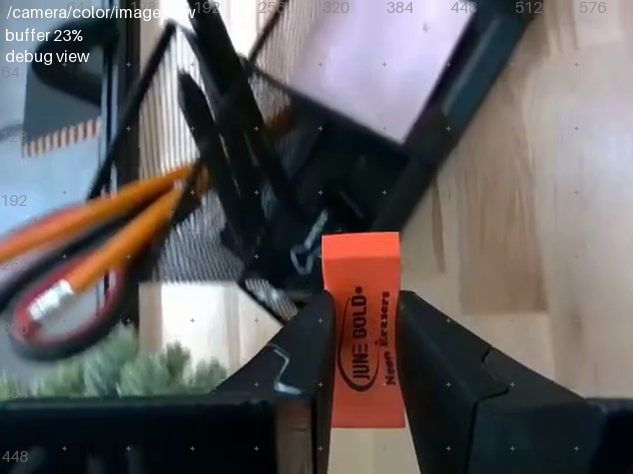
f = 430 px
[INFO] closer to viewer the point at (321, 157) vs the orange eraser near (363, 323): the orange eraser near (363, 323)
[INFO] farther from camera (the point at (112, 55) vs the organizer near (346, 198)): the point at (112, 55)
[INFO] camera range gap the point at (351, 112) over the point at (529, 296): 1.4 inches
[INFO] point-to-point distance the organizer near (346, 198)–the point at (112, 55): 10.0 inches
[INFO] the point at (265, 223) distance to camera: 8.8 inches
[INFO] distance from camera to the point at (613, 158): 7.0 inches
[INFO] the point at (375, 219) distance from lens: 8.5 inches
